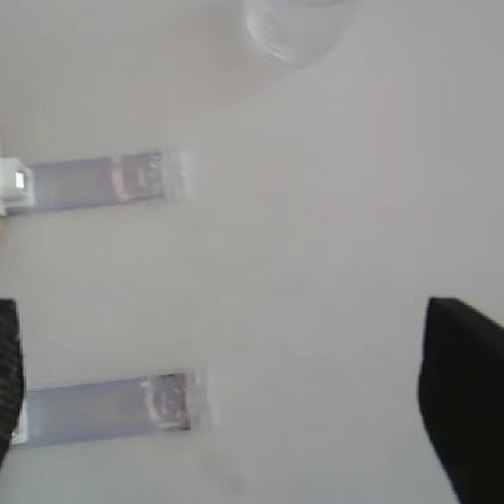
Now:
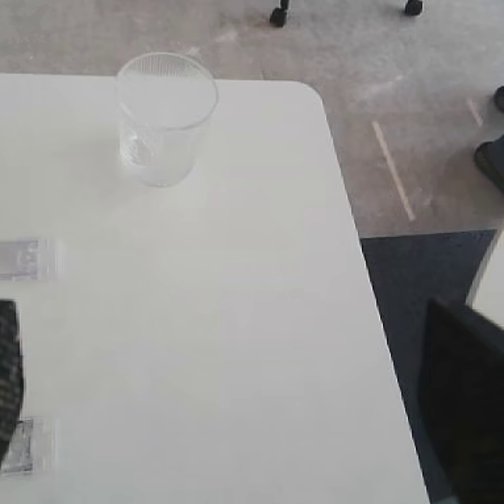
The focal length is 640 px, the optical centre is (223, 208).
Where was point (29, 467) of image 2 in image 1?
[186, 425]
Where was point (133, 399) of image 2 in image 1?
[292, 344]
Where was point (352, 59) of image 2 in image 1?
out of view
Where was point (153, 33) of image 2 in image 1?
out of view
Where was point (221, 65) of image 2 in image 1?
out of view
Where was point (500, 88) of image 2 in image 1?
out of view
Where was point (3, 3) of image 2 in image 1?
out of view
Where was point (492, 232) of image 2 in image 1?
out of view
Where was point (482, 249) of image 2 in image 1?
out of view
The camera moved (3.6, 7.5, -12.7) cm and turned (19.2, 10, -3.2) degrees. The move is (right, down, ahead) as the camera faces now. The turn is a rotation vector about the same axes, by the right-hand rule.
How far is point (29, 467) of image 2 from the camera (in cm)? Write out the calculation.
Same point in image 1: (186, 425)
Lens distortion: small
Without the rotation = (186, 425) rotated by (-19.2, -10, 3.2) degrees = (29, 713)
Shift in y = 713 - 467 = 246 px
Pixels from centre = 713 - 208 = 505 px
Depth = (focal length * move down - pixels from centre * move ahead) / shift = (640 * 7.5 - 505 * (-12.7)) / 246 = (4800 - (-6413.5)) / 246 = 11213.5 / 246 = 45.6 cm
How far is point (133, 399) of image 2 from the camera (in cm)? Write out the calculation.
Same point in image 1: (292, 344)
Lens distortion: small
Without the rotation = (292, 344) rotated by (-19.2, -10, 3.2) degrees = (165, 596)
Shift in y = 596 - 399 = 197 px
Pixels from centre = 596 - 208 = 388 px
Depth = (focal length * move down - pixels from centre * move ahead) / shift = (640 * 7.5 - 388 * (-12.7)) / 197 = (4800 - (-4927.6)) / 197 = 9727.6 / 197 = 49.4 cm
